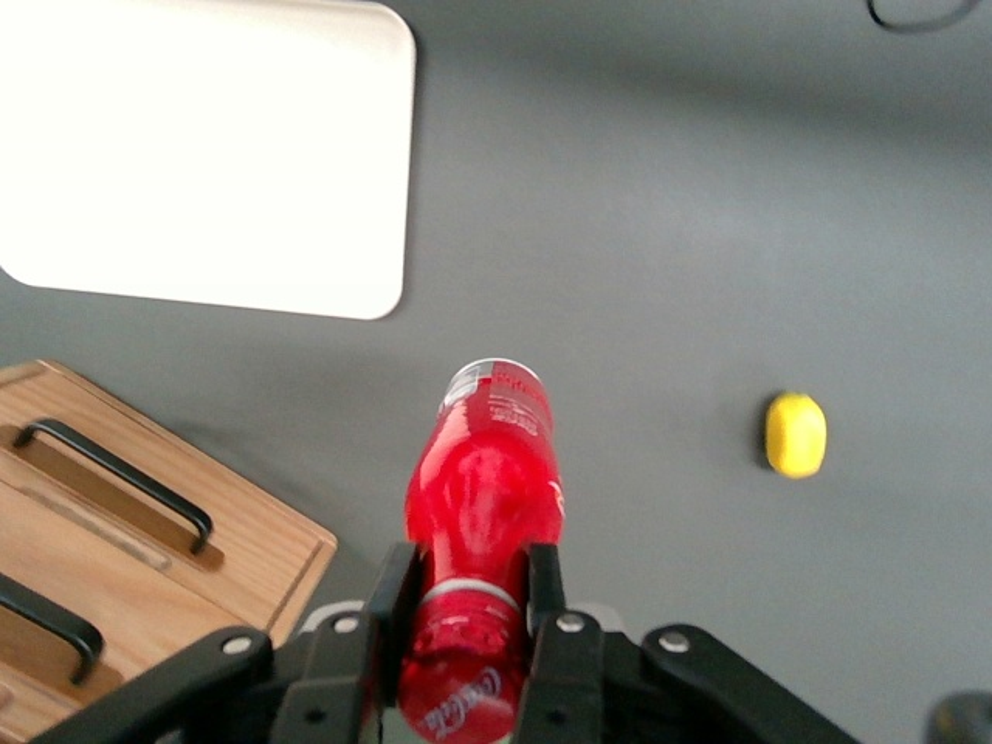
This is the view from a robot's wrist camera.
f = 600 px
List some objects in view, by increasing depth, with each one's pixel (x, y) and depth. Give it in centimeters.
- wooden drawer box: [90, 541], 42.6 cm
- white rectangular tray: [254, 154], 52.7 cm
- yellow plastic capsule: [795, 425], 55.6 cm

